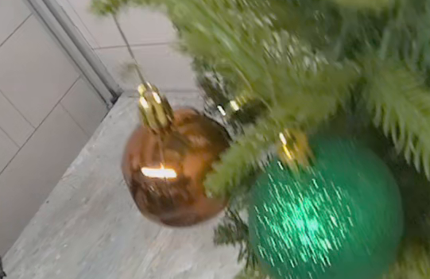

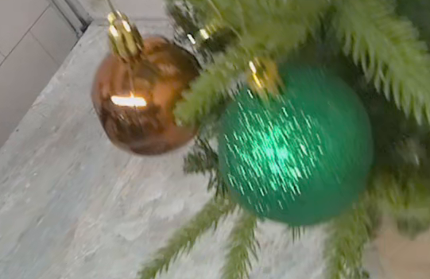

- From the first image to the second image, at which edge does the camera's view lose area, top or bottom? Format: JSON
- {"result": "top"}
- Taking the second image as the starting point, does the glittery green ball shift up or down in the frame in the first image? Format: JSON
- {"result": "down"}
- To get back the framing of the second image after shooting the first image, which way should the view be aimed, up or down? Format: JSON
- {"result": "down"}
